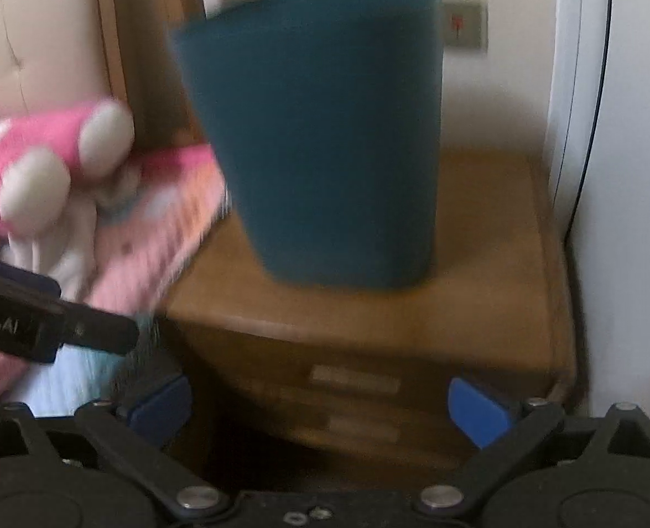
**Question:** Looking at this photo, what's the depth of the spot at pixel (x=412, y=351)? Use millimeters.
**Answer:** It's about 402 mm away.

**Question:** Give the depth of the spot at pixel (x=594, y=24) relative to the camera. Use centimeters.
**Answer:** 38 cm from the camera.

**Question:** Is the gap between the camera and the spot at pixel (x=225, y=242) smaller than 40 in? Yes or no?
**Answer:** Yes.

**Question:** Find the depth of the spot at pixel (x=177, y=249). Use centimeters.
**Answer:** I'd estimate 55 cm.

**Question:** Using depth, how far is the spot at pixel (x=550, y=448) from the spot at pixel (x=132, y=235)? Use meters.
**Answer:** Roughly 0.59 m in a straight line.

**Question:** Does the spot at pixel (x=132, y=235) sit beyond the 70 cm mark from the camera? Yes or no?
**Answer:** No.

